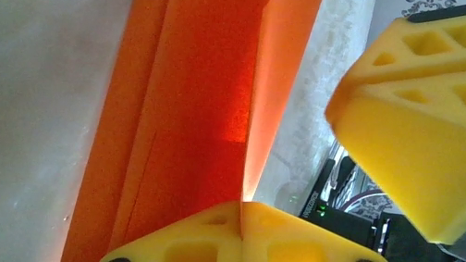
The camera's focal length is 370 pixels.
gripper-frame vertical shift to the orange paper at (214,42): up by 0.042 m
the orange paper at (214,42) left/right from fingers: left by 0.007 m
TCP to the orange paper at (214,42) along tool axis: 0.018 m
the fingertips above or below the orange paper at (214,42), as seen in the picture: below
